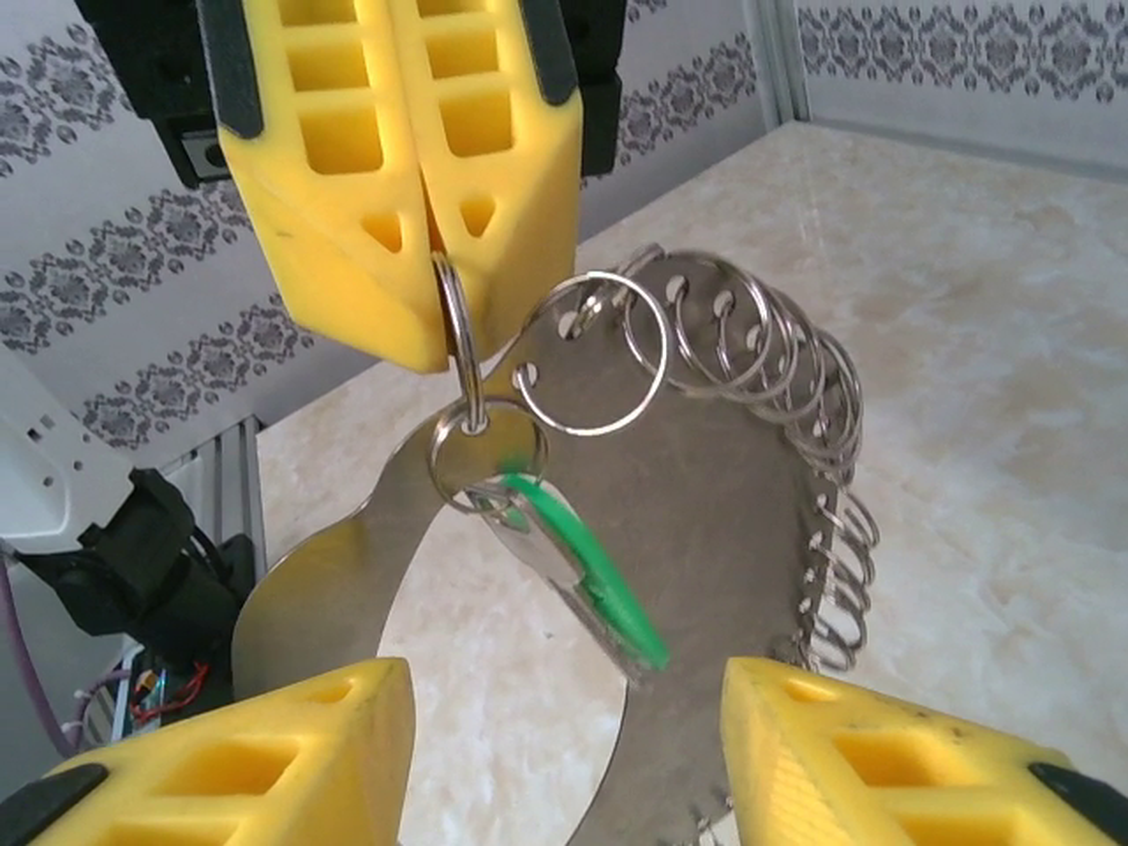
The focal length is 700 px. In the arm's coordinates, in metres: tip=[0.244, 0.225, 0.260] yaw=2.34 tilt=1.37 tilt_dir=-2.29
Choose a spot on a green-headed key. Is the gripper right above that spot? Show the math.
Green-headed key: pixel (591, 568)
Spot straight below the gripper: below the image
Gap right in the image ~ 0.000 m
Gap up in the image ~ 0.032 m
Image right, in the arm's axes = (cos(yaw), sin(yaw)) = (cos(2.34), sin(2.34)) = (-0.696, 0.718)
Image up, in the arm's axes = (-sin(yaw), cos(yaw)) = (-0.718, -0.696)
Move = gap right * image right + gap up * image up = 0.000 * (-0.696, 0.718) + 0.032 * (-0.718, -0.696) = (-0.023, -0.022) m
New position = tip + move = (0.244, 0.225) + (-0.023, -0.022) = (0.221, 0.203) m
Length of the move = sqrt((-0.023)**2 + (-0.022)**2) = 0.032 m
Lined up (within 0.02 m)? 0.032 >= 0.02, so no
